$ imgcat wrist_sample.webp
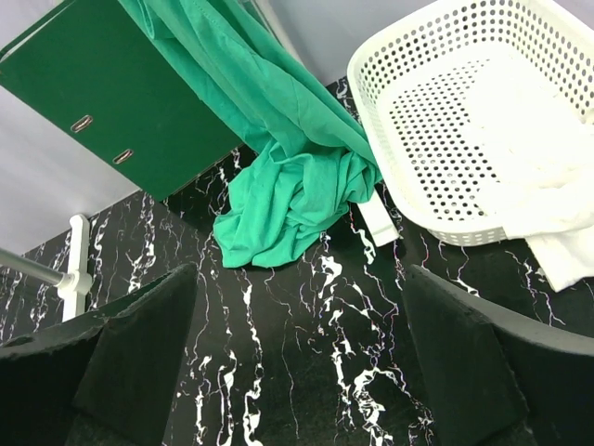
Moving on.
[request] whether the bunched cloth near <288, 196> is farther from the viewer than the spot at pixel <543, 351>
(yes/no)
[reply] Yes.
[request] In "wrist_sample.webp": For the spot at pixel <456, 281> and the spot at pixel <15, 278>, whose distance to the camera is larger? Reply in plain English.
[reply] That's the spot at pixel <15, 278>.
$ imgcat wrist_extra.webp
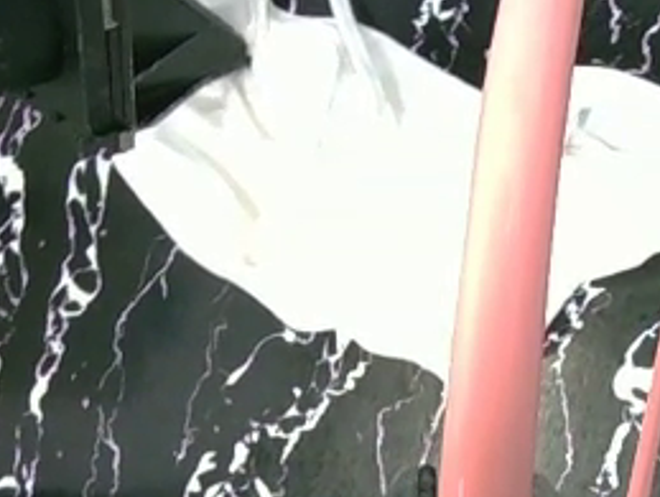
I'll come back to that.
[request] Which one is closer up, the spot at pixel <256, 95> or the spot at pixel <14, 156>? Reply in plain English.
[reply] the spot at pixel <256, 95>
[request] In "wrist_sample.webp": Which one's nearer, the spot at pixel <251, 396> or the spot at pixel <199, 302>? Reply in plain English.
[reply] The spot at pixel <251, 396> is in front.
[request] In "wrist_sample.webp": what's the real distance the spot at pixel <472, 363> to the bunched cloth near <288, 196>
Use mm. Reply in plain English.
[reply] 406 millimetres or so.
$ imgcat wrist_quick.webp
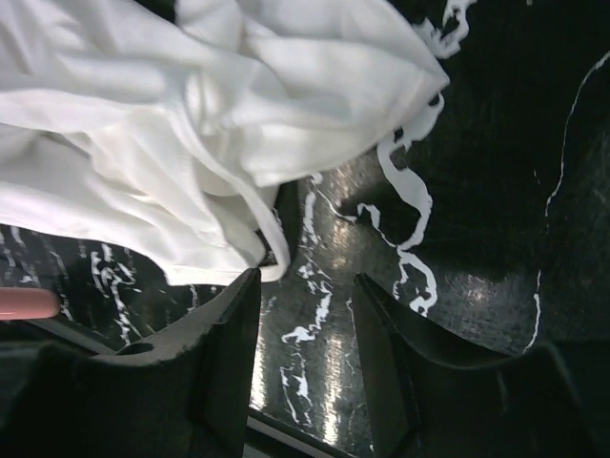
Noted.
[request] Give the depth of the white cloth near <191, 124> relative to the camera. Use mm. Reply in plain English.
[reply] The depth is 145 millimetres.
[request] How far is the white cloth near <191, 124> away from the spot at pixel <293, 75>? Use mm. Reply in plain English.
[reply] Around 44 millimetres, point to point.
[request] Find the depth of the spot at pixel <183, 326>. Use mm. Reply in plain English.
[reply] 91 millimetres, roughly.
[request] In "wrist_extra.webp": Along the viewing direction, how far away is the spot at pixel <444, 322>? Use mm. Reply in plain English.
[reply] Its depth is about 402 millimetres.
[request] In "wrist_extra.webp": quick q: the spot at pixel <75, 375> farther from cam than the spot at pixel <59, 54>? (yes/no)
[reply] Yes.
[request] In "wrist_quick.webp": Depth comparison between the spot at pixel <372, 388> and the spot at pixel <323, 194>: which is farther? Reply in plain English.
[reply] Farther: the spot at pixel <323, 194>
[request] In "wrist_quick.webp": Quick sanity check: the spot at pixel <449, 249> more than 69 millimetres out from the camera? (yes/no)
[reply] Yes.
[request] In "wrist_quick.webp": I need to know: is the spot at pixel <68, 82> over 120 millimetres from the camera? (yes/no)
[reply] Yes.
